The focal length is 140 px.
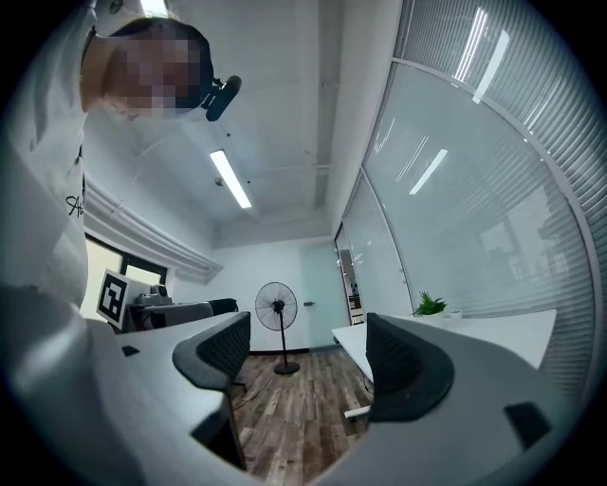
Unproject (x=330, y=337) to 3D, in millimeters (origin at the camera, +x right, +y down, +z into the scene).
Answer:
(478, 1798, 2506)

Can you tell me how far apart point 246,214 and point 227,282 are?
5.693ft

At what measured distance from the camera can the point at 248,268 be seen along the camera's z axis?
308.4 cm

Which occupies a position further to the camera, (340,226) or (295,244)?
(295,244)

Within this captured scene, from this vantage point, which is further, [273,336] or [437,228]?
[273,336]

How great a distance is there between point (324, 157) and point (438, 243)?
2509mm

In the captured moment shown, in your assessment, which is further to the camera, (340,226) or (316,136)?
(340,226)

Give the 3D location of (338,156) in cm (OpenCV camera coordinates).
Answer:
(51.9, -143.5, 207.9)

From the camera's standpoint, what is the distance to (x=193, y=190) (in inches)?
95.36

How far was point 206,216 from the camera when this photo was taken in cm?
314.7

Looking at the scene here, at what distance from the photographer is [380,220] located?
128.9cm

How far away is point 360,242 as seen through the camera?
1.816m

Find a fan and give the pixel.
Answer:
[276,308]

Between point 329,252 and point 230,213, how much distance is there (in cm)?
261.2

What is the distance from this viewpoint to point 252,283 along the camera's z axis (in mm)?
2953

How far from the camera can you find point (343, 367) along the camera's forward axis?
1.644 meters

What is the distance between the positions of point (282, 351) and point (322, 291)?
4.778ft

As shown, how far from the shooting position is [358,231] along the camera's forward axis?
187.3cm
